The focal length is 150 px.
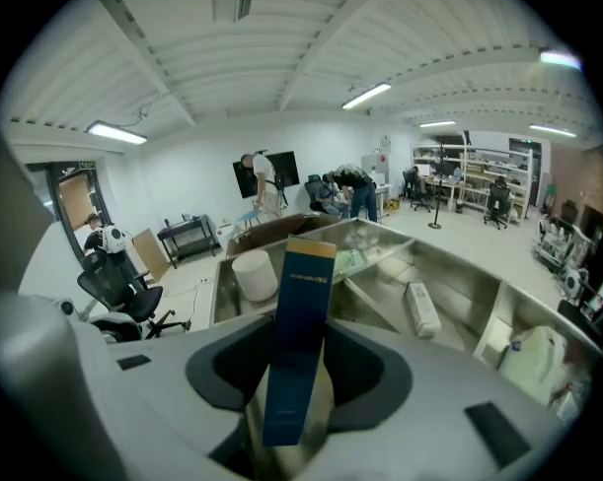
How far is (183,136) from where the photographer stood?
2024 millimetres

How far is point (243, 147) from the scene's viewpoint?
99.45 inches

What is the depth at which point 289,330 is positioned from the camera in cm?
9.8

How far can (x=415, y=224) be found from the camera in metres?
2.722

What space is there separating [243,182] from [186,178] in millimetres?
1182

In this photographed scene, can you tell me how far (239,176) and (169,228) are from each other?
179.8 cm

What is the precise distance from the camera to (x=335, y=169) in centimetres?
332.4

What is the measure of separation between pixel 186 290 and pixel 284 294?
255.9 cm

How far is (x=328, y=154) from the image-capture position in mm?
3142

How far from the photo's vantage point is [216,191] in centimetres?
265.3

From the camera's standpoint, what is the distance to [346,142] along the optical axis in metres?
3.168

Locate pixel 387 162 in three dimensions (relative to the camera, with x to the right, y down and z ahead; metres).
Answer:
(2.235, -2.029, 3.285)

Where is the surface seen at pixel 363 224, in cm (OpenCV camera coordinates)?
(19.9, -5.2, 45.3)

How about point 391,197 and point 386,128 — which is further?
point 391,197

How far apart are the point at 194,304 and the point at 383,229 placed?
2.193 metres

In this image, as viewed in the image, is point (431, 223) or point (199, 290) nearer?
point (199, 290)

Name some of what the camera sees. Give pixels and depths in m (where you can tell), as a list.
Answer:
- cart (455, 273)
- dark blue carton (301, 317): 0.100 m

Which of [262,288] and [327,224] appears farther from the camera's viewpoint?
[327,224]
